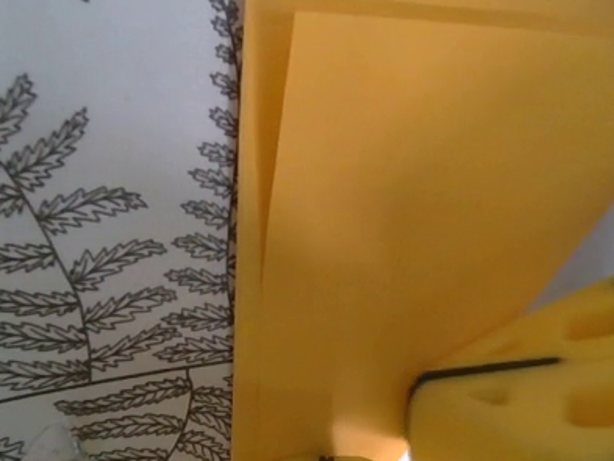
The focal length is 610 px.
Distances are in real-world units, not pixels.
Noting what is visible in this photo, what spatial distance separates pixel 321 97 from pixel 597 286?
56 mm

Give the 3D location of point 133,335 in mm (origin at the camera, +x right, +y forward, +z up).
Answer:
(-21, 74, -13)

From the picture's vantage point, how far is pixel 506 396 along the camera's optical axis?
0.255 feet

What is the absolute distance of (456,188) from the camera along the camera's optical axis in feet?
0.294

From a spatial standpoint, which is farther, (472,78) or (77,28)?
(472,78)

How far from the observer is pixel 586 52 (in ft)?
0.315

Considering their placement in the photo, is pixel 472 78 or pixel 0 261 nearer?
pixel 0 261

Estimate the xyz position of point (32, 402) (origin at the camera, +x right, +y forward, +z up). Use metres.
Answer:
(-0.032, 0.069, -0.020)

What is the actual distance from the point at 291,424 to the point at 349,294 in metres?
0.021

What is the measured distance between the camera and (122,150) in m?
0.068

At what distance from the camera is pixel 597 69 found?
0.098 m

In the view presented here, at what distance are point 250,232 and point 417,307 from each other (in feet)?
0.099

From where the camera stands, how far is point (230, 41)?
0.071 m

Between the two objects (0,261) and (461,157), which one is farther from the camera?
(461,157)

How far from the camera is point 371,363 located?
8.9 cm

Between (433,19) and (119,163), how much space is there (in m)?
0.045

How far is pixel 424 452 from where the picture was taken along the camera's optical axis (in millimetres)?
88
